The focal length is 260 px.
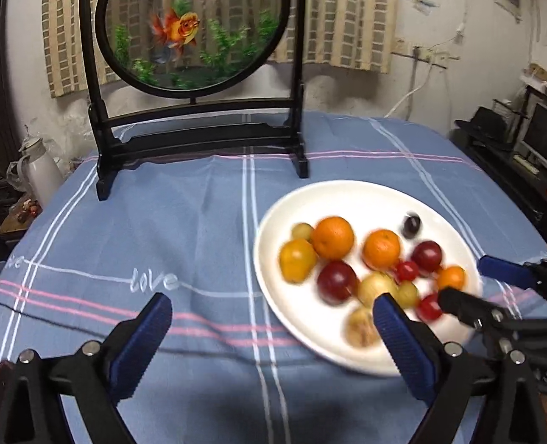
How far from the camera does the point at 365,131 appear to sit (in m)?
0.53

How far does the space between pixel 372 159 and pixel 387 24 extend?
2.311ft

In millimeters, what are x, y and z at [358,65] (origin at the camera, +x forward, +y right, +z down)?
(824, 325, -592)

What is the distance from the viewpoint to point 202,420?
0.15 m

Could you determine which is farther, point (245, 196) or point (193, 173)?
point (193, 173)

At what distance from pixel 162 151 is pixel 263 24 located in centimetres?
26.6

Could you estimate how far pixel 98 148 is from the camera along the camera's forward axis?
352mm

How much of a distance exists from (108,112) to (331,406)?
4.096 feet

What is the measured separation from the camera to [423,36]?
799 mm

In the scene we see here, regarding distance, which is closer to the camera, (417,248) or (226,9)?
(417,248)

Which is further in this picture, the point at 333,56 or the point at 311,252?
the point at 333,56

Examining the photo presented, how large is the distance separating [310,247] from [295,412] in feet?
0.49

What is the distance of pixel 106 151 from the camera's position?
0.37 meters

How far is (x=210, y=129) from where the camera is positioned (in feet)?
1.34

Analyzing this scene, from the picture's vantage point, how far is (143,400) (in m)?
0.16

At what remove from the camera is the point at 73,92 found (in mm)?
816

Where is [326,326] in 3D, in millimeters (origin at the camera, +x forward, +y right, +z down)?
(215, 47, 93)

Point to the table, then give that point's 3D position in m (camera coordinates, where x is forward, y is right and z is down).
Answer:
(195,215), at (0.323, -0.099, -0.008)
